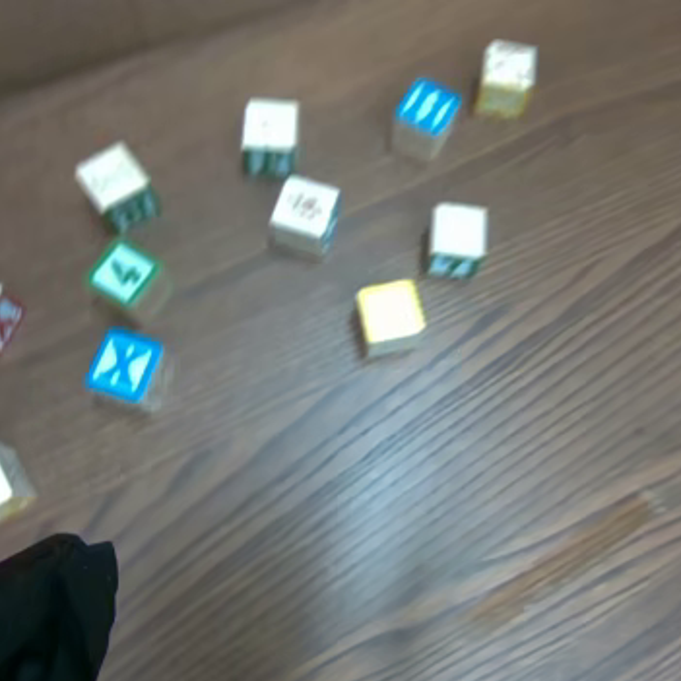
Question: Figure out the distance from the fingertips to the butterfly cube at pixel <113, 177>.
Answer: 323 millimeters.

Question: The yellow cube at pixel <389, 301> sideways from the fingers: how far?
Answer: Left 7 millimeters.

